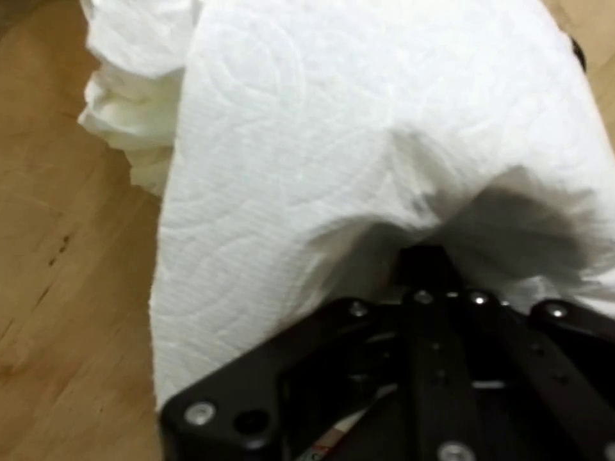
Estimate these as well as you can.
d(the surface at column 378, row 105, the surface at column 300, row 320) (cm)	5.7
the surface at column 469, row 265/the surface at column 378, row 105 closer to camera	surface at column 378, row 105
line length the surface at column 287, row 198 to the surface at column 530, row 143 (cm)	6.1
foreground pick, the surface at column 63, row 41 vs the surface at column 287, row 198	surface at column 287, row 198
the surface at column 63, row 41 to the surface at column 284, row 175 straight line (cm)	11.0
